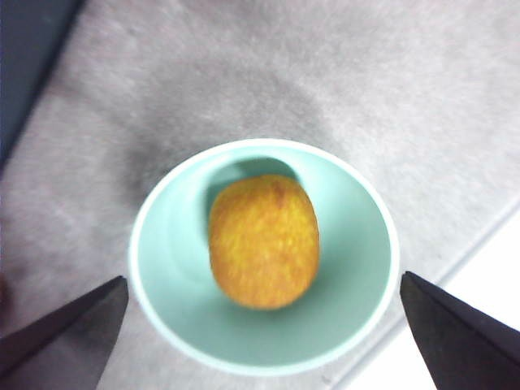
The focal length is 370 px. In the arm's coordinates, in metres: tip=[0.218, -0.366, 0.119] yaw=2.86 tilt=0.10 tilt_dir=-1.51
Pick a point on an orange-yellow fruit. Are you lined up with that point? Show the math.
Orange-yellow fruit: pixel (264, 240)
Spot straight below the gripper: (272, 227)
Error right in the picture ≈ -0.003 m
Error up in the picture ≈ -0.006 m
Picture right, in the arm's axes = (cos(yaw), sin(yaw)) = (cos(2.86), sin(2.86)) = (-0.961, 0.278)
Picture up, in the arm's axes = (-sin(yaw), cos(yaw)) = (-0.278, -0.961)
Move = error right × picture right + error up × picture up = -0.003 × (-0.961, 0.278) + (-0.006) × (-0.278, -0.961) = (0.005, 0.005) m
New position = tip + move = (0.218, -0.366) + (0.005, 0.005) = (0.223, -0.361) m
Distance to move = √(0.005² + 0.005²) = 0.007 m
Lined up (within 0.02 m)? 0.007 < 0.02, so yes
